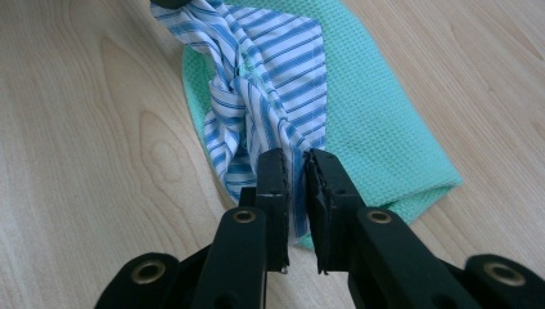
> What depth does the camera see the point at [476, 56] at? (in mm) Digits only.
203
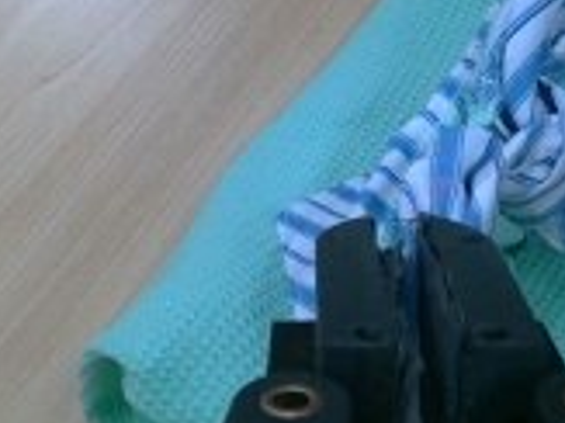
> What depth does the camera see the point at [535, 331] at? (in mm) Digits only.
75
